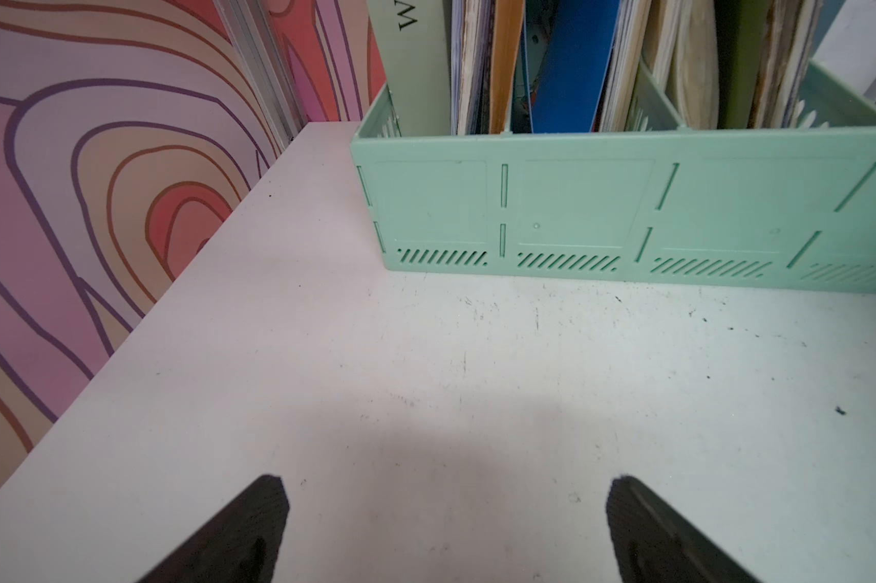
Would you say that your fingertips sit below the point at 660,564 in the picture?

No

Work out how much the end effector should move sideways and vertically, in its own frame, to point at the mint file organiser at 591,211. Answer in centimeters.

Right by 8.0 cm / up by 4.4 cm

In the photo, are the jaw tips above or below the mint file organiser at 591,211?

Below

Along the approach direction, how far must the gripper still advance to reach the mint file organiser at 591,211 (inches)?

About 5.0 in

